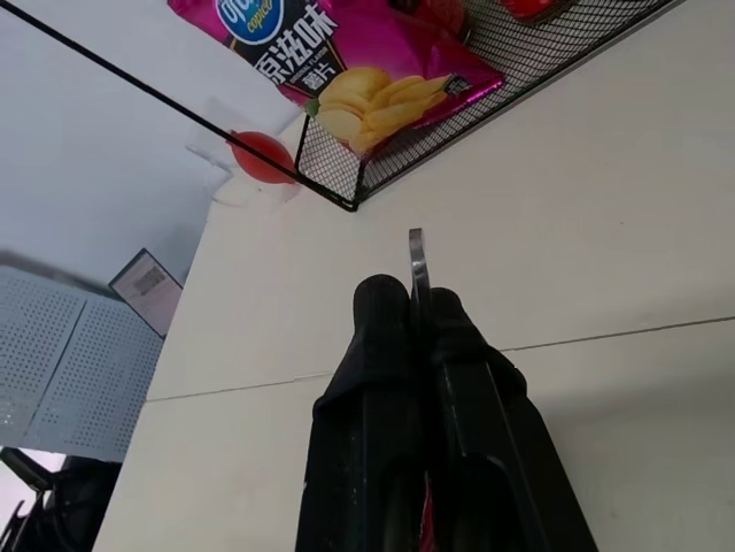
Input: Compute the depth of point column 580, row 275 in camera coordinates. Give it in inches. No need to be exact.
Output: Looks like 8 in.
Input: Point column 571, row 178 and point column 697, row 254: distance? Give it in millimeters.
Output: Roughly 75 mm in a straight line.
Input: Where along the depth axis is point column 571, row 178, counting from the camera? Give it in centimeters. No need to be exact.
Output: Close to 23 cm.
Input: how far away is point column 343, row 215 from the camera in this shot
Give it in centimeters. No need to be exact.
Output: Roughly 41 cm.
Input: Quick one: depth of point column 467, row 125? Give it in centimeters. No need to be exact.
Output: Depth: 31 cm.
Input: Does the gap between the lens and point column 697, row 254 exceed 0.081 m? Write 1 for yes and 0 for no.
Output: 1
